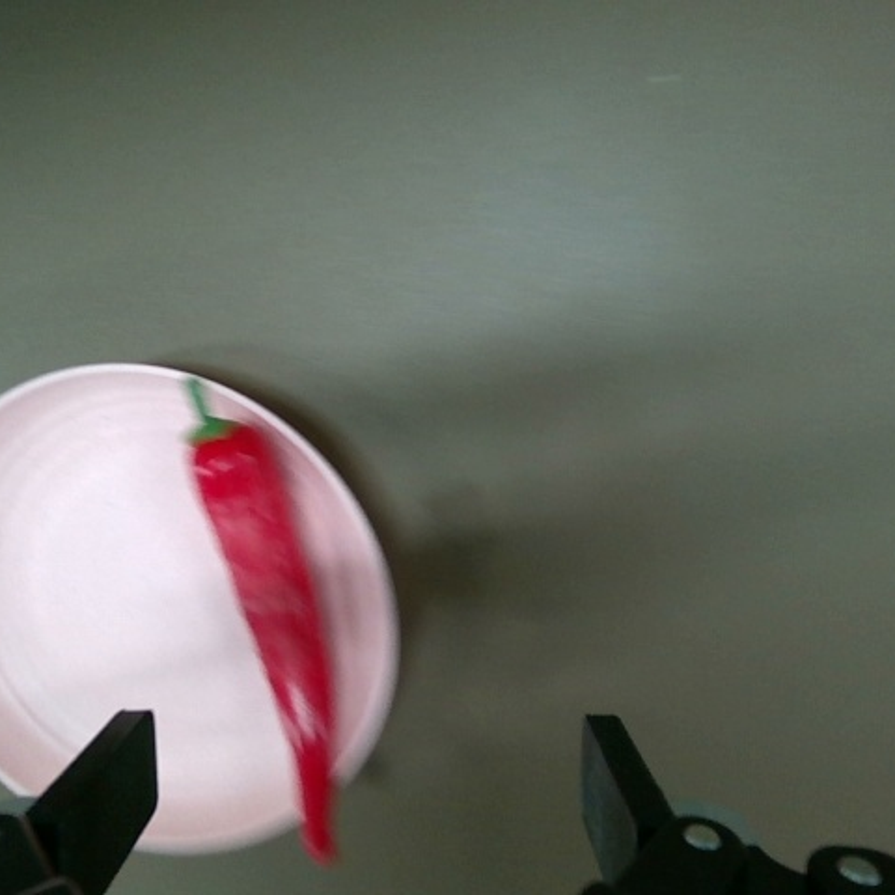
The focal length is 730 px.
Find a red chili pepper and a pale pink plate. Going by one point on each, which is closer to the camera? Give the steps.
Red chili pepper: pixel (265, 558), depth: about 26.1 cm
Pale pink plate: pixel (58, 577), depth: about 29.4 cm
Comparison: 26.1 < 29.4
Closer to the camera: red chili pepper
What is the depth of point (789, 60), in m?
0.24
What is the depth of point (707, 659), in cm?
27.8
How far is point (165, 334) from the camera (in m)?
0.28
